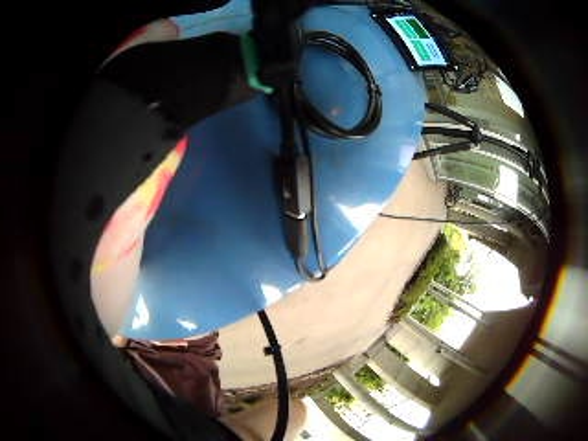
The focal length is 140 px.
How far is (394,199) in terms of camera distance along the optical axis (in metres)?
1.136
